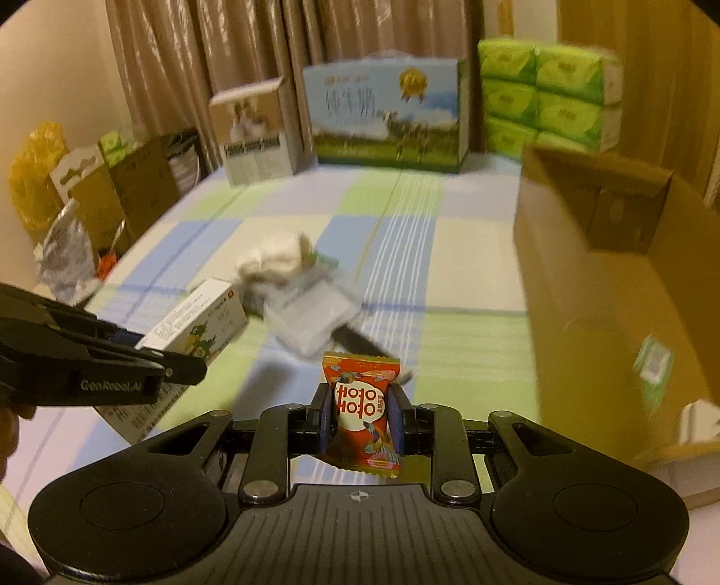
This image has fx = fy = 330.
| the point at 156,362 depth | 14.6 cm |
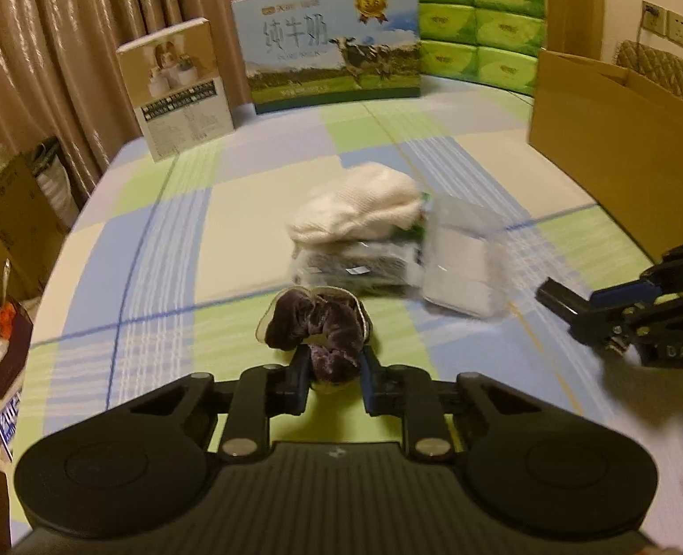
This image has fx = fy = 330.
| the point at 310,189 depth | 31.9 cm |
